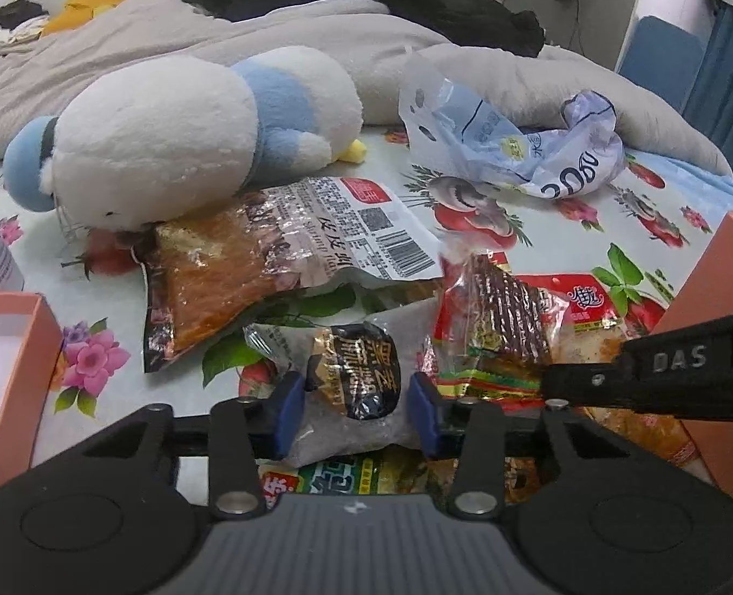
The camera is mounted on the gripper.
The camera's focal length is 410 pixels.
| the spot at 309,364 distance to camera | 15.8 cm |
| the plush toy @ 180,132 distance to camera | 18.2 cm |
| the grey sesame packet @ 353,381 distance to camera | 15.5 cm |
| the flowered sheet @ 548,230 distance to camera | 31.9 cm |
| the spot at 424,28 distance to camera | 49.7 cm |
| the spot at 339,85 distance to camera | 27.1 cm |
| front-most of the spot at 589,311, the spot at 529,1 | the spot at 589,311 |
